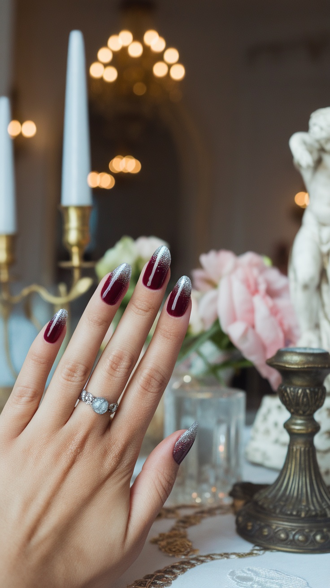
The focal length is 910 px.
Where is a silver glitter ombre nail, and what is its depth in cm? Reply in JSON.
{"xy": [184, 443], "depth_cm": 45.7}
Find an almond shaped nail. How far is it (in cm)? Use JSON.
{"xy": [157, 269], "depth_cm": 44.9}
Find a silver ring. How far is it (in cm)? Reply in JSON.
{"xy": [97, 403], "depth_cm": 44.1}
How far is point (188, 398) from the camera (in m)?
0.577
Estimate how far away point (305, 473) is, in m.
0.477
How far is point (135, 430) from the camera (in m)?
0.449
